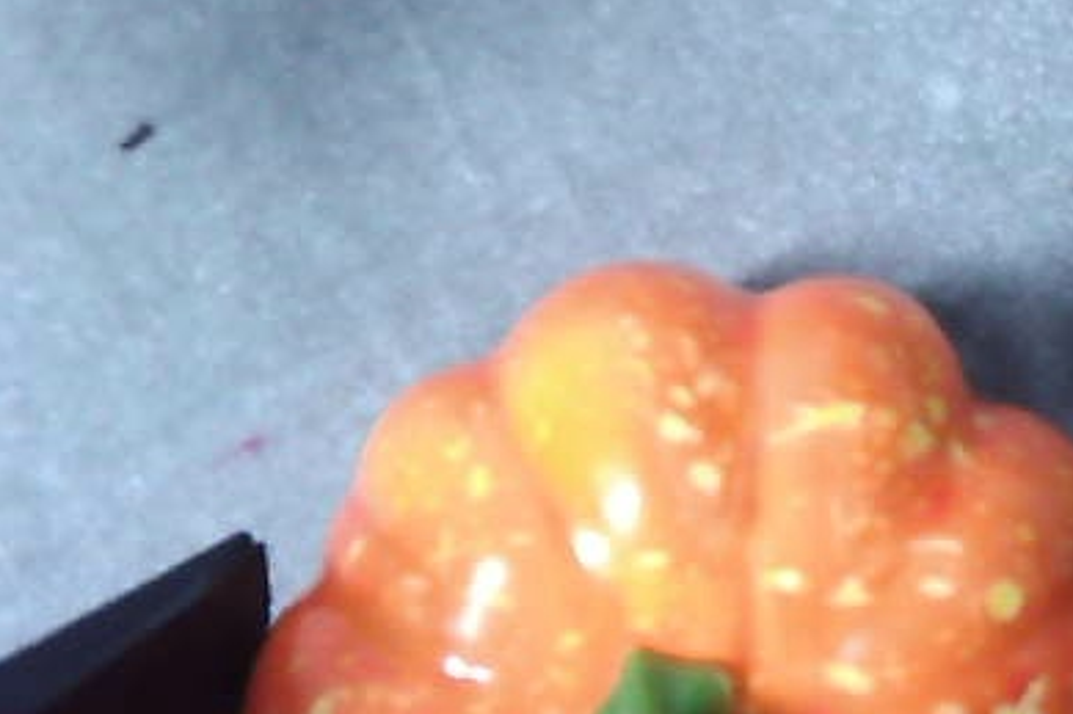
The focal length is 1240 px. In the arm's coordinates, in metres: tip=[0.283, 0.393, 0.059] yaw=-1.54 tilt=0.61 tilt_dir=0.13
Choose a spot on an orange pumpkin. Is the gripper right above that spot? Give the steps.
Orange pumpkin: pixel (726, 497)
Spot straight below the gripper: (729, 570)
Offset right in the image ≈ 0.001 m
Offset up in the image ≈ 0.006 m
Image right, in the arm's axes = (cos(yaw), sin(yaw)) = (cos(-1.54), sin(-1.54)) = (0.031, -1.000)
Image up, in the arm's axes = (-sin(yaw), cos(yaw)) = (1.000, 0.031)
Move = offset right · image right + offset up · image up = 0.001 · (0.031, -1.000) + 0.006 · (1.000, 0.031) = (0.006, -0.001) m
Goal = tip + move = (0.283, 0.393) + (0.006, -0.001) = (0.289, 0.392) m
Distance to move = √(0.006² + (-0.001)²) = 0.006 m
Lined up (within 0.02 m)? 0.006 < 0.02, so yes
